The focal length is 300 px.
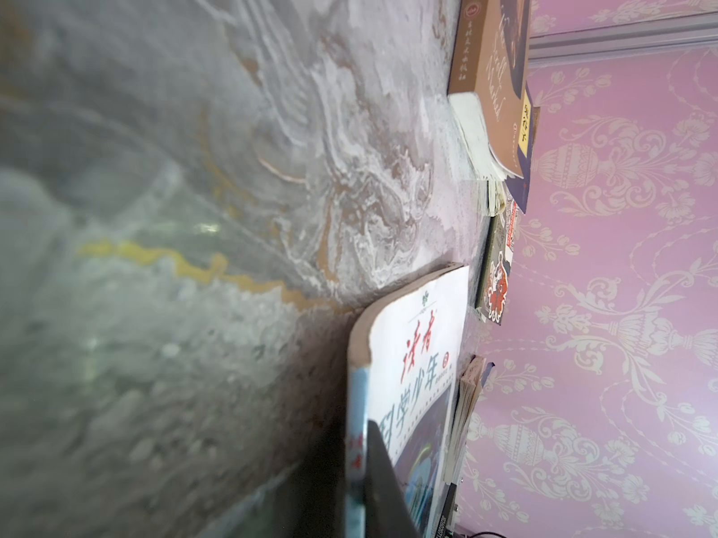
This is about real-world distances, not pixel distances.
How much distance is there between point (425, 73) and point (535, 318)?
0.651 m

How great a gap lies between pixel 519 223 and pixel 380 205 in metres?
0.642

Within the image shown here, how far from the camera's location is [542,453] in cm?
65.5

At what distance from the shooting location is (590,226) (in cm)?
59.0

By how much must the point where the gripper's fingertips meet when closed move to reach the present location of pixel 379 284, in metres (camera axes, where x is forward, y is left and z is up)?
(0.016, -0.009, 0.044)

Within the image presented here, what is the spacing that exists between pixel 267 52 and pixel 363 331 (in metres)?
0.065

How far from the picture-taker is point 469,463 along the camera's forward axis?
28.70 inches

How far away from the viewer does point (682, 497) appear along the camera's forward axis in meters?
0.558

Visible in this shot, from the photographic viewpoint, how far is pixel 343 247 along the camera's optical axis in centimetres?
8.5

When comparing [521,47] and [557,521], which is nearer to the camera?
[521,47]

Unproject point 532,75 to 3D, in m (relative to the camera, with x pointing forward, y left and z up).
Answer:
(0.614, -0.354, 0.371)

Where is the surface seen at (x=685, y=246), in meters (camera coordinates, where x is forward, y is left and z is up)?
(0.532, -0.570, 0.038)

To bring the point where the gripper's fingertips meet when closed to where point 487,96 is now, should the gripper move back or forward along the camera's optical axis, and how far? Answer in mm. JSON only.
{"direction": "forward", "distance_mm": 78}

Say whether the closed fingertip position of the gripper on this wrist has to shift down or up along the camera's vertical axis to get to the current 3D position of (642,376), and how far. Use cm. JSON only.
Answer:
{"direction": "down", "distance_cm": 13.9}

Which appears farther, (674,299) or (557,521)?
(557,521)

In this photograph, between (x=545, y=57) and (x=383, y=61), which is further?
(x=545, y=57)

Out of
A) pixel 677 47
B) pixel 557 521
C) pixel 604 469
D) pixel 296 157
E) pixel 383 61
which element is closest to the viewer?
pixel 296 157

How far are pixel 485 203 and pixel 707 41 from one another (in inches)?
20.25

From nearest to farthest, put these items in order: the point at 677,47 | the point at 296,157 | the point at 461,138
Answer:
the point at 296,157 < the point at 461,138 < the point at 677,47

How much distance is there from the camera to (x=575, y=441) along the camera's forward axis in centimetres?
62.6

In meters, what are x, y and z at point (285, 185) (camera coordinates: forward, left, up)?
(0.061, 0.015, 0.016)

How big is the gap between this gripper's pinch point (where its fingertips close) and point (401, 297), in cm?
4.6

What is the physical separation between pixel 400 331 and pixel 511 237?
0.543 metres

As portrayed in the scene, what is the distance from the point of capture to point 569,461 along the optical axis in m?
0.634

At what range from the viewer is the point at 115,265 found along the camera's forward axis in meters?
0.037

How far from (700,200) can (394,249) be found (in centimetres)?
70.2

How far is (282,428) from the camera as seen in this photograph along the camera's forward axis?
0.072 m
